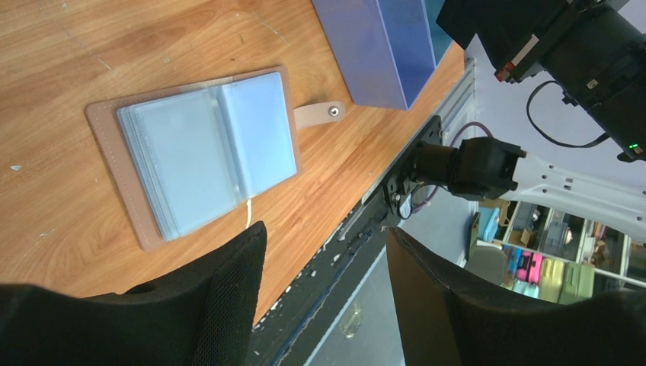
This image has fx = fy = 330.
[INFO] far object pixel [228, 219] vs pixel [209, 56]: pixel [228, 219]
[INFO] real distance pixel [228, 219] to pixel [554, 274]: 474.3 cm
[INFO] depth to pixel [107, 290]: 21.7 cm
